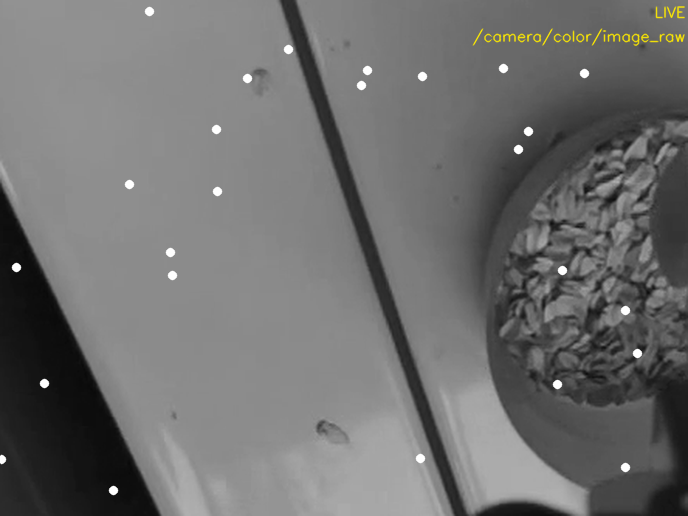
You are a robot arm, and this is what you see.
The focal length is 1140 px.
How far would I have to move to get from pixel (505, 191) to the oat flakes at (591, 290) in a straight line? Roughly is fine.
Pixel (505, 191) and the oat flakes at (591, 290) sit about 0.04 m from each other.
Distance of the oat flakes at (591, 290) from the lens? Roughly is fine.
The distance from the camera to the oat flakes at (591, 290) comes out to 0.33 m.
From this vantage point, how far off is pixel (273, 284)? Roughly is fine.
Pixel (273, 284) is at a depth of 0.33 m.
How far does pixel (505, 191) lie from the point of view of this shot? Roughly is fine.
The estimated depth of pixel (505, 191) from the camera is 0.34 m.
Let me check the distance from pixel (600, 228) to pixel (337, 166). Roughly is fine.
The straight-line distance between pixel (600, 228) and pixel (337, 166) is 0.08 m.
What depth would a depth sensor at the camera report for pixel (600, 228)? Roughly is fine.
The camera depth at pixel (600, 228) is 0.33 m.
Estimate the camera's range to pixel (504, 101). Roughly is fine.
Pixel (504, 101) appears at a camera distance of 0.33 m.
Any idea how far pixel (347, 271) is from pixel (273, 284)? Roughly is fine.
From pixel (347, 271) to pixel (273, 284) it is 0.02 m.
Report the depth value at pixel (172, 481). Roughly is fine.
The range from the camera to pixel (172, 481) is 0.34 m.
